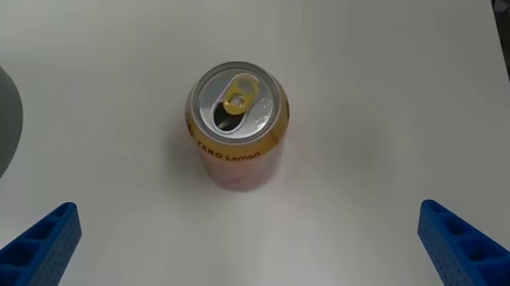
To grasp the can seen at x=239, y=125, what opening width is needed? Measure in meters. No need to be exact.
around 0.06 m
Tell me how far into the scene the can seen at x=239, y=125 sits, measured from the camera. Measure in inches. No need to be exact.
around 11 in
